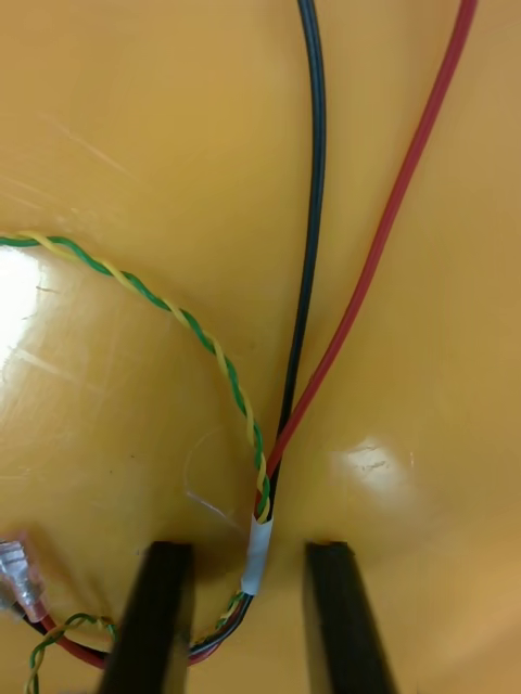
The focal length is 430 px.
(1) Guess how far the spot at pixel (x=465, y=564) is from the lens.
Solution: It's 106 millimetres away.
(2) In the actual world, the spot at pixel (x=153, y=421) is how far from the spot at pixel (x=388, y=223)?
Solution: My estimate is 54 millimetres.
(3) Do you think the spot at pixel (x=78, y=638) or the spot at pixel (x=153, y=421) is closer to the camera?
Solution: The spot at pixel (x=153, y=421) is nearer the lens.
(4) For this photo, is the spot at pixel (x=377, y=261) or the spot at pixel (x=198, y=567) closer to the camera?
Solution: The spot at pixel (x=377, y=261) is the nearer one.
